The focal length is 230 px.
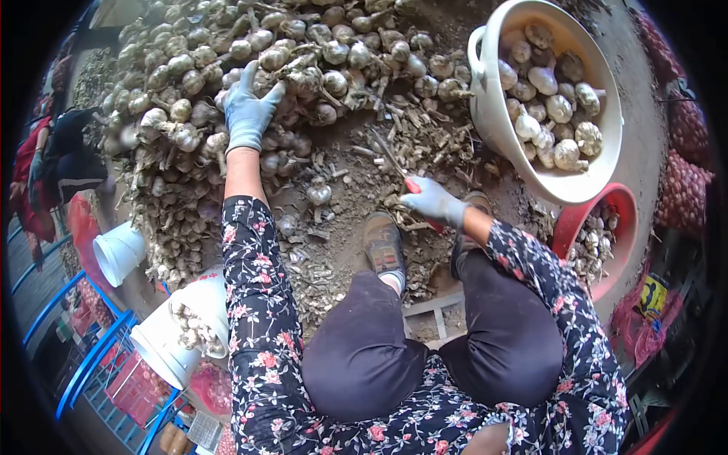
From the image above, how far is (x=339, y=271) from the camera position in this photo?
64.0 centimetres

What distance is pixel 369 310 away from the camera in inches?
11.57

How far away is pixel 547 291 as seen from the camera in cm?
23.4

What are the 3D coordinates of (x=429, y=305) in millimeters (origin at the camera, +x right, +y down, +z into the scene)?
(185, 203, 634)

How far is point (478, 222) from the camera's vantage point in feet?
1.084

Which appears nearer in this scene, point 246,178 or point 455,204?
point 246,178

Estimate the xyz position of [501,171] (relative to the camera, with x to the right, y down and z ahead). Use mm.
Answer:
(328, -155, 477)

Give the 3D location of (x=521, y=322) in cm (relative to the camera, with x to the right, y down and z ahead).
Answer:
(16.8, 9.3, 19.6)

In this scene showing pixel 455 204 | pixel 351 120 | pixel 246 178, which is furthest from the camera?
pixel 351 120

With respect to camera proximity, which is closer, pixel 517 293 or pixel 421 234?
pixel 517 293

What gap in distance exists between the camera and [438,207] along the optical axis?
1.202 feet

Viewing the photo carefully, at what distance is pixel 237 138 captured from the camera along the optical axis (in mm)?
293

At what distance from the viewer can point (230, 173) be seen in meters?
0.282

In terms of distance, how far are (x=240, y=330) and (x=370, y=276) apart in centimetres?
25.5

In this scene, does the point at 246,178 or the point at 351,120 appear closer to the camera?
the point at 246,178

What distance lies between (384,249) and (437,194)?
218 millimetres

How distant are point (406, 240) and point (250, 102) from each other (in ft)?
1.508

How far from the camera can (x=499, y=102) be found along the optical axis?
0.693 ft

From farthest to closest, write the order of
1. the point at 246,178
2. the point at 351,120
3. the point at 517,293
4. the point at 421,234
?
the point at 421,234 → the point at 351,120 → the point at 246,178 → the point at 517,293

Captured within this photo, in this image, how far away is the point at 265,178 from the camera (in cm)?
49.5

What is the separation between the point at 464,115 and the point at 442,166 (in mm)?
131

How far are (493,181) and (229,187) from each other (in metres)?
0.541

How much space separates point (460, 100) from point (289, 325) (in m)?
0.518
